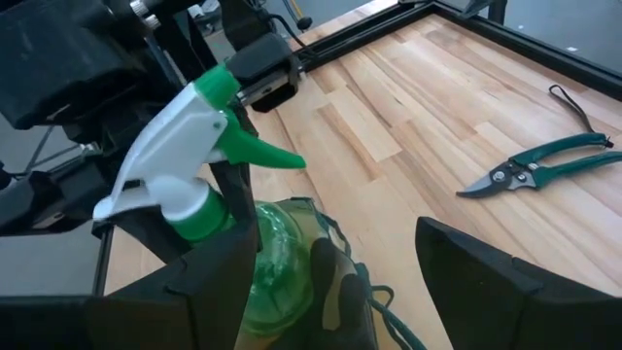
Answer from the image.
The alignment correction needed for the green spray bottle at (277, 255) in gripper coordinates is 3 centimeters to the left and 6 centimeters down.
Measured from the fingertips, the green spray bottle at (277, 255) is 10 centimeters away.
